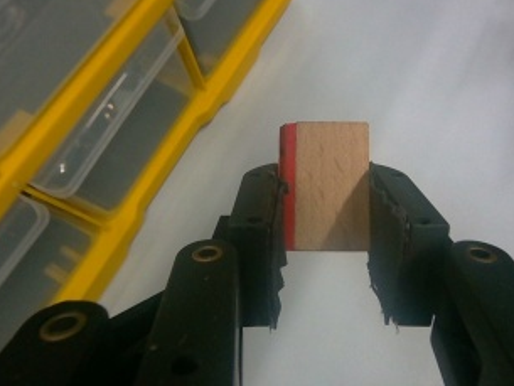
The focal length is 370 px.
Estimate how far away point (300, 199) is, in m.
0.09
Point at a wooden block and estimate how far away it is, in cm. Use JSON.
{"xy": [324, 145], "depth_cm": 8.7}
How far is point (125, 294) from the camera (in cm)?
25.0
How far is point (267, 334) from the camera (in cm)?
24.0
